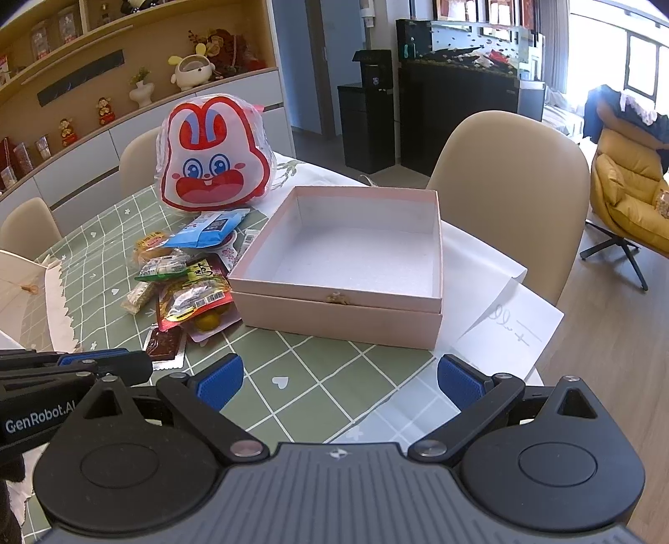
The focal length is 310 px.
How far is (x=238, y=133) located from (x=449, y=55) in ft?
6.533

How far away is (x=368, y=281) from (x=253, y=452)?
0.313 metres

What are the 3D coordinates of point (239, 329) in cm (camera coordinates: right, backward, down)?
(-10.7, -32.6, 5.1)

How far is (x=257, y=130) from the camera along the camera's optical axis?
466 millimetres

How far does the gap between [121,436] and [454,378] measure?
114 millimetres

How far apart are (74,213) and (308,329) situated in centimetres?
139.9

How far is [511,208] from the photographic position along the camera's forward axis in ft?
1.938

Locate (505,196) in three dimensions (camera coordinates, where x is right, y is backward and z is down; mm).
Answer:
(367, -596, -191)

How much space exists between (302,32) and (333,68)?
1.849ft

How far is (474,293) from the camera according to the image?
0.325m

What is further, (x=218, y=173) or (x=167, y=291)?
(x=218, y=173)

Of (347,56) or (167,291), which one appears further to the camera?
(347,56)

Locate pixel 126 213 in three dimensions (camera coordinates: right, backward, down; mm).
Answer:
(-482, -578, -158)

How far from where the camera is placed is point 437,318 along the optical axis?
254 mm

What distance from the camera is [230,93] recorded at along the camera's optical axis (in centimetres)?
120.4

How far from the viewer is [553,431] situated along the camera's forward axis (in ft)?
0.172

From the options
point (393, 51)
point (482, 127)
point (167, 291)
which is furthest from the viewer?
point (393, 51)

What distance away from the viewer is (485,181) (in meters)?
0.629

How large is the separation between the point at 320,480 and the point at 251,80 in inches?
62.82

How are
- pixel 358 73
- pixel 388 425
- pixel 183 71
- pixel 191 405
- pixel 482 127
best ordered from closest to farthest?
pixel 191 405 < pixel 388 425 < pixel 482 127 < pixel 183 71 < pixel 358 73

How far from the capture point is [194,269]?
14.56 inches

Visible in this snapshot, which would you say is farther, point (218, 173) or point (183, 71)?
point (183, 71)

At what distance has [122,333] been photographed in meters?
0.333
